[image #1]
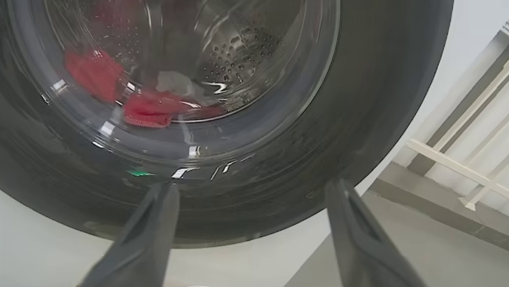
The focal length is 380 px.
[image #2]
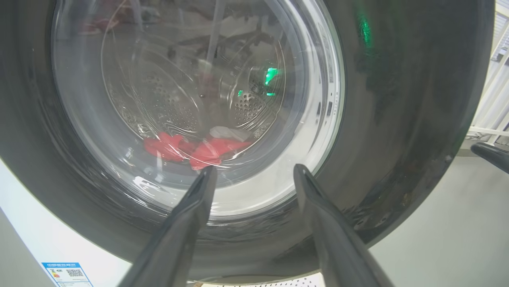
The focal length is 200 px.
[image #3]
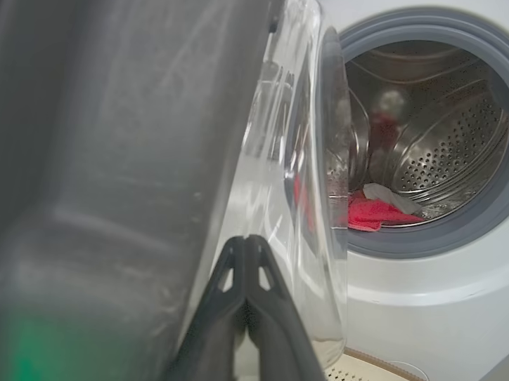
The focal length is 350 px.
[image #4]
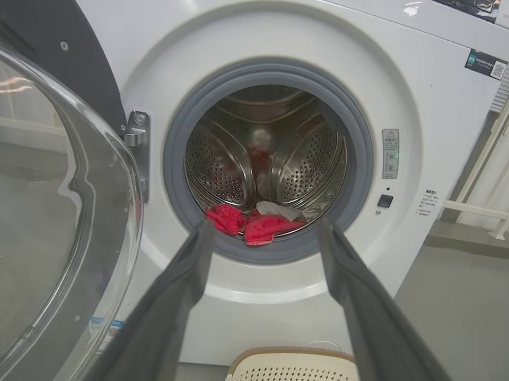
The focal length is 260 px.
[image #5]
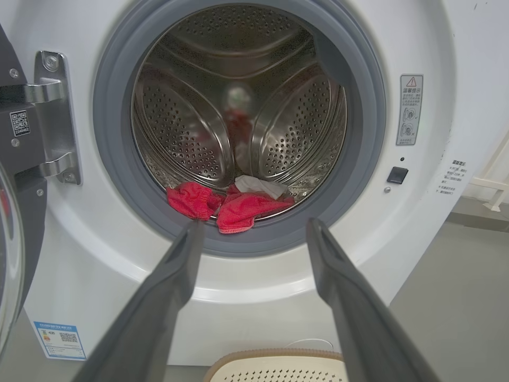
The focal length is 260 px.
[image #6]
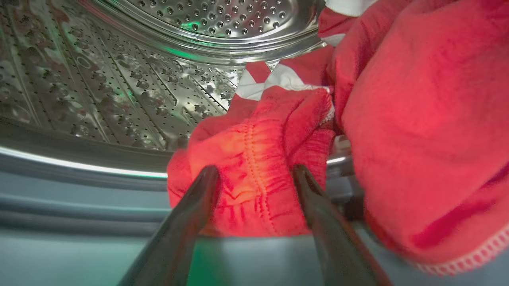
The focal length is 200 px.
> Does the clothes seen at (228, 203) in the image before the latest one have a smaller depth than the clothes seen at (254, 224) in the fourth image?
yes
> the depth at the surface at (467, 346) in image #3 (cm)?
52.6 cm
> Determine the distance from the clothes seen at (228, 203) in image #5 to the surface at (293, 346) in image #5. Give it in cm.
28.2 cm
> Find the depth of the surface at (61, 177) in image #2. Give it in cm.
22.8 cm
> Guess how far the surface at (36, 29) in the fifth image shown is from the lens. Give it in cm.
21.2 cm
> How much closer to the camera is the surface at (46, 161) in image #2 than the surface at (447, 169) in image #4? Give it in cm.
16.5 cm
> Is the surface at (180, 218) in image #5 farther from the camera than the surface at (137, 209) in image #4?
yes
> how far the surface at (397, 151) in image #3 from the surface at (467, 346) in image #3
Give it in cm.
39.7 cm
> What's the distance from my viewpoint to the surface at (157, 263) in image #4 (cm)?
43.2 cm
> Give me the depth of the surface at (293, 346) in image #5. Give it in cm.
46.0 cm
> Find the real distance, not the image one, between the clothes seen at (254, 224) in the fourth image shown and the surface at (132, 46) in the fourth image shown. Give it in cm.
35.5 cm
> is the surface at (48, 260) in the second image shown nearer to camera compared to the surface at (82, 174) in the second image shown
no
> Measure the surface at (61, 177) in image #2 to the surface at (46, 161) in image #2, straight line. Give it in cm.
2.5 cm
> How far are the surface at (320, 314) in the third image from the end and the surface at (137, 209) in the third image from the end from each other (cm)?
40.2 cm
